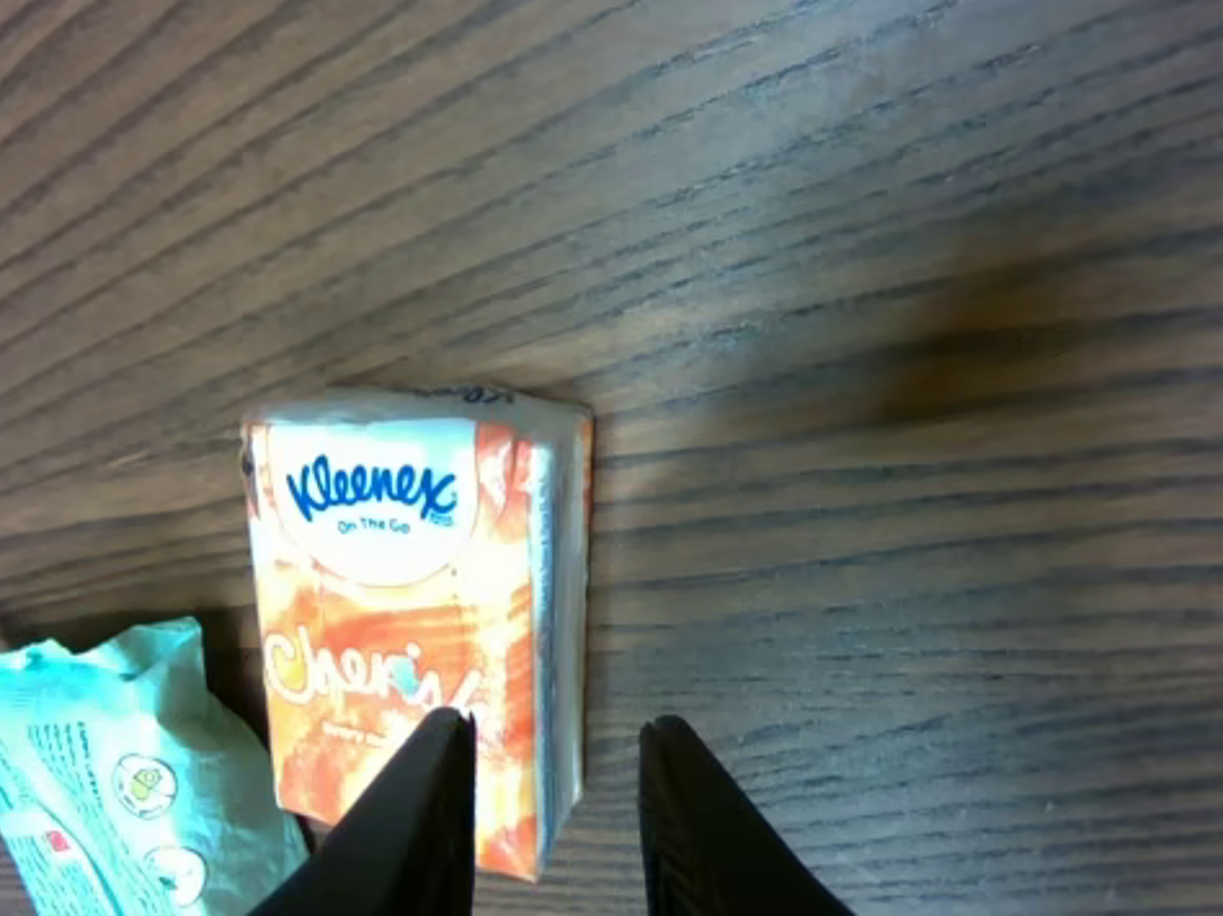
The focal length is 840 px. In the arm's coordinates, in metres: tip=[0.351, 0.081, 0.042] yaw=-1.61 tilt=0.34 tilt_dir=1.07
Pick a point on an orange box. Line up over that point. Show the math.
Orange box: at (414, 488)
Going straight down, the gripper lands at: (657, 578)
Error right in the image ≈ -0.030 m
Error up in the image ≈ 0.022 m
Image right, in the arm's axes = (cos(yaw), sin(yaw)) = (cos(-1.61), sin(-1.61)) = (-0.039, -0.999)
Image up, in the arm's axes = (-sin(yaw), cos(yaw)) = (0.999, -0.039)
Move = error right * image right + error up * image up = -0.030 * (-0.039, -0.999) + 0.022 * (0.999, -0.039) = (0.023, 0.029) m
Target = tip + move = (0.351, 0.081) + (0.023, 0.029) = (0.374, 0.110) m
Length of the move = sqrt(0.023^2 + 0.029^2) = 0.037 m
Lined up to begin with (within 0.02 m)? 0.037 >= 0.02, so no
